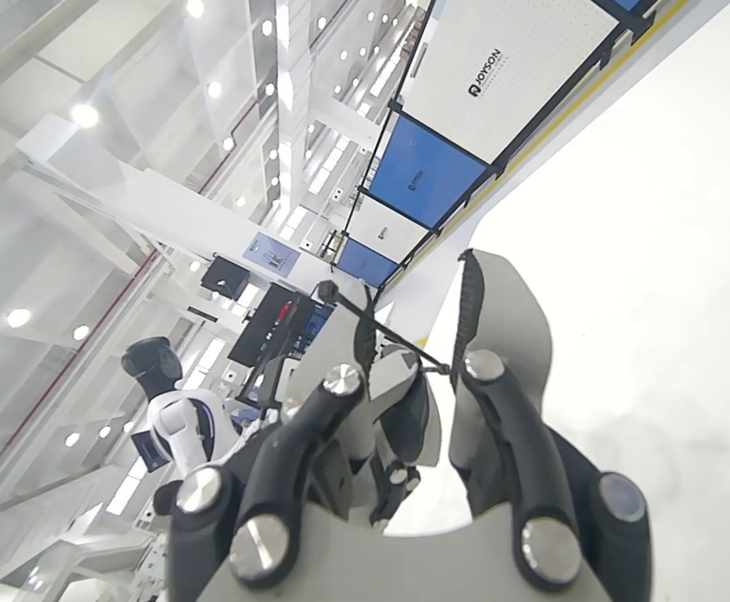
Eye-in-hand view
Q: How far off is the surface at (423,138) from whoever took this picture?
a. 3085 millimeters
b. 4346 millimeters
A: a
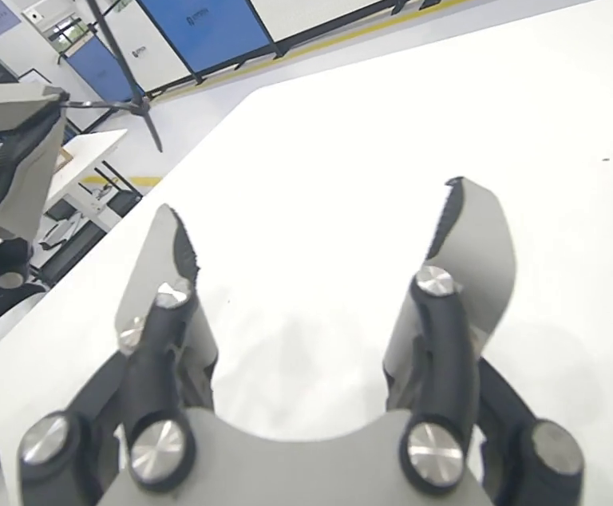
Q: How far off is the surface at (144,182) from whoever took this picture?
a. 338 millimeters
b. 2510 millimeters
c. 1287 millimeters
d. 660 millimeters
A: b
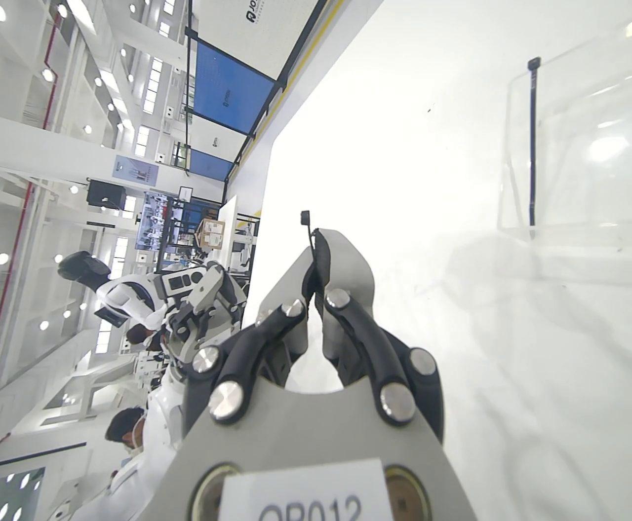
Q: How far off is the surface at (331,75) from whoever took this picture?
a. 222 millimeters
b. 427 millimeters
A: b
